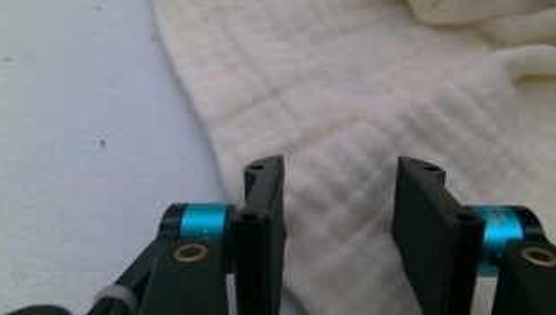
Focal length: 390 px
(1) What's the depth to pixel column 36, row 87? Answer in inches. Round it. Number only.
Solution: 6
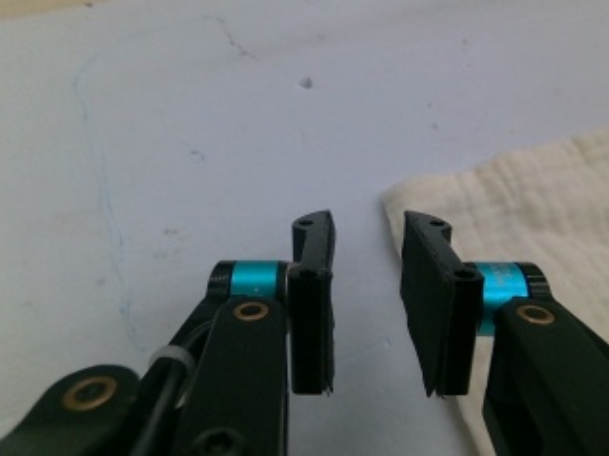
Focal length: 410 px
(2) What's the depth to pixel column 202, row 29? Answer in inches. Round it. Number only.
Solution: 8
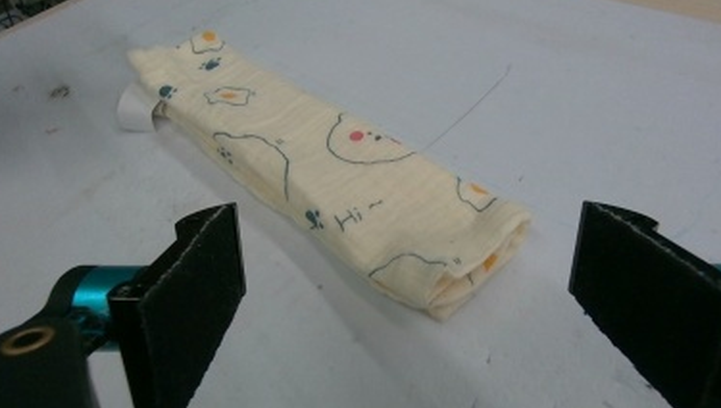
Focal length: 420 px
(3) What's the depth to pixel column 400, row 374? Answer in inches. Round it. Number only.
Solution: 7
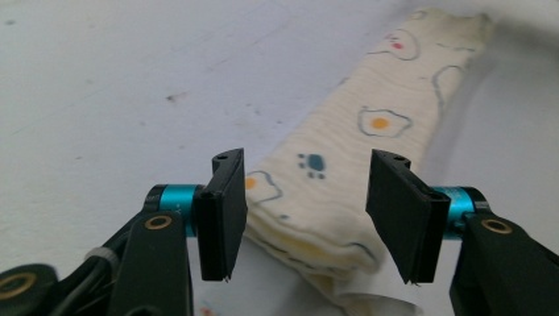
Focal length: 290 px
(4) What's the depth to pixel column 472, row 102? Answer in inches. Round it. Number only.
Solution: 9
